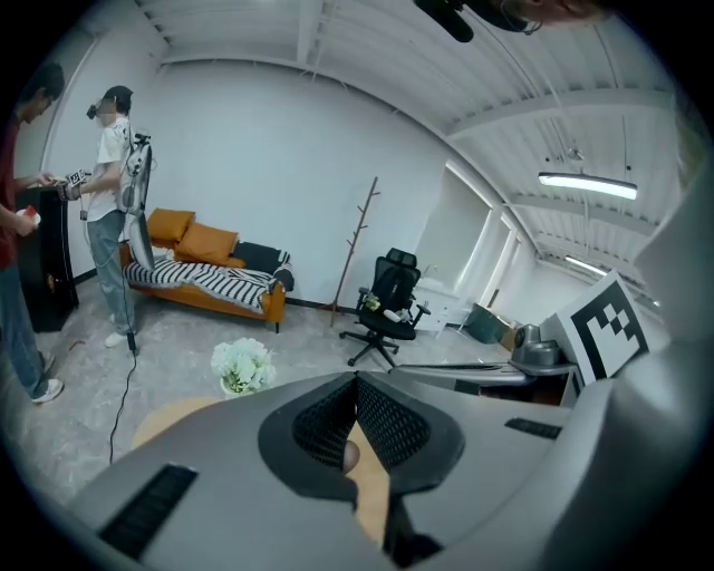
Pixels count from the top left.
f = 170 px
Depth of the orange sofa seen at <205, 284> from the viewer? Measure in feet.
Around 3.6 feet
The spot at pixel <233, 148> — depth? Measure in feet.
Around 4.0 feet
Could you figure out which of the office chair seen at <383, 305> and the spot at pixel <451, 178> is farther away?
The spot at pixel <451, 178>
Taking 6 feet as the threshold, is the spot at pixel <426, 345> beyond it from the camera? True or false?
True
the spot at pixel <310, 134> vs the spot at pixel <438, 278>, which is further away
The spot at pixel <438, 278>
